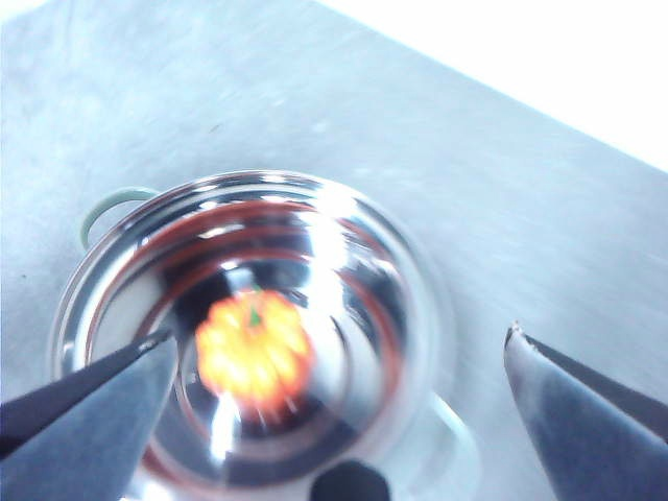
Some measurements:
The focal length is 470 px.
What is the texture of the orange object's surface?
Ribbed and bumpy
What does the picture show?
A small orange pumpkin sits inside a shiny metal pot on a grey surface, with gripper fingers on either side.
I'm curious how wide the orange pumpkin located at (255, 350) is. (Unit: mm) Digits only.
80
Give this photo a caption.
Toy-like pumpkin in a shiny metal pot
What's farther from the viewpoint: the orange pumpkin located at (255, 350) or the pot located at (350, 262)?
pot
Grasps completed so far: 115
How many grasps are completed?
115 grasps
